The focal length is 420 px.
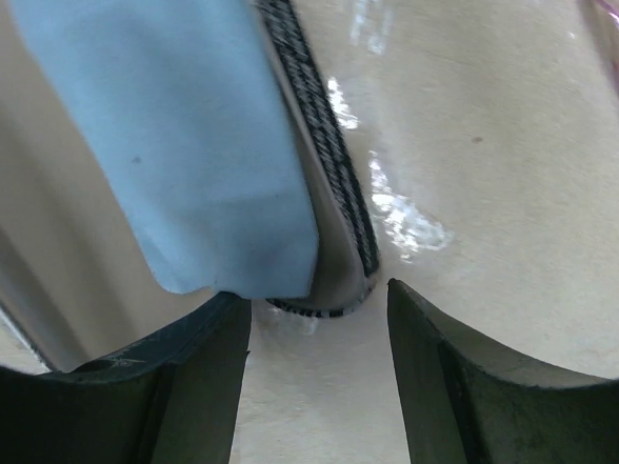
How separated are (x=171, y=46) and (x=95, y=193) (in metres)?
0.060

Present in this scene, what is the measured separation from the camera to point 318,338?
0.168m

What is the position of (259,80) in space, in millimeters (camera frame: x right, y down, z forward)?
(-12, -37, 103)

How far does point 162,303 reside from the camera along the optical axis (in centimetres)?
15.7

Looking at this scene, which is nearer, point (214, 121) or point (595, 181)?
point (214, 121)

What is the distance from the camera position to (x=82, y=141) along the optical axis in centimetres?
13.6

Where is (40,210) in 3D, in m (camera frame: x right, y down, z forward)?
(-0.092, -0.007, 0.143)

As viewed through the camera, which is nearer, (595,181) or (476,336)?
(476,336)

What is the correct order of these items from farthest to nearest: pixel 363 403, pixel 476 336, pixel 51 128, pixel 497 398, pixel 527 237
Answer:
pixel 363 403
pixel 527 237
pixel 51 128
pixel 476 336
pixel 497 398

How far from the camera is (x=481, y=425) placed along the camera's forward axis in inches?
2.39

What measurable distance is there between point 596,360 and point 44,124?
0.239 metres

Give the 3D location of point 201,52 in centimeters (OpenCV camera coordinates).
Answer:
(-2.7, -4.5, 10.6)

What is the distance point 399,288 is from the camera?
0.429ft

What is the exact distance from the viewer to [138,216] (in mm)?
138

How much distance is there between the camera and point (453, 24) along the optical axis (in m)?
0.134

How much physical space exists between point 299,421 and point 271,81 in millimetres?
144

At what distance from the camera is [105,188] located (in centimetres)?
14.1

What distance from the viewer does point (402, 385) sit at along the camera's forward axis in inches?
4.70

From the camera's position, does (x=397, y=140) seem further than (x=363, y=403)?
No

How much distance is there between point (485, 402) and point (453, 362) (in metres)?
0.017

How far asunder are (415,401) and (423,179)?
0.079 m

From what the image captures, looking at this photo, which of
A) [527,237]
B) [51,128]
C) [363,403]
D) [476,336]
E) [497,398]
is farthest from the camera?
[363,403]

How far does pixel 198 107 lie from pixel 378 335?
0.111 meters
